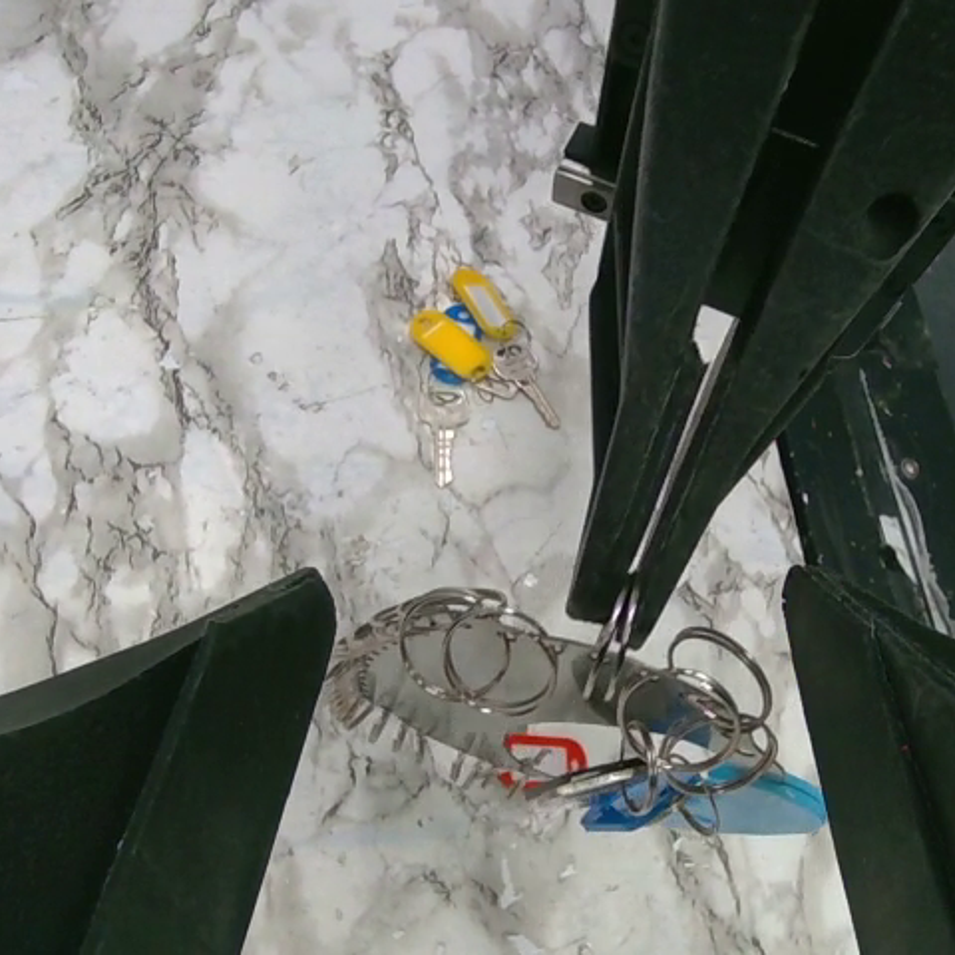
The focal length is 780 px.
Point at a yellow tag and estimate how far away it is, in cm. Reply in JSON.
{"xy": [436, 333], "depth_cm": 39.7}
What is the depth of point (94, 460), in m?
0.33
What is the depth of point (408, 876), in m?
0.30
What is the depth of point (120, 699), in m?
0.08
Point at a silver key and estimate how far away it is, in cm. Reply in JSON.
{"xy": [444, 408], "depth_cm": 38.8}
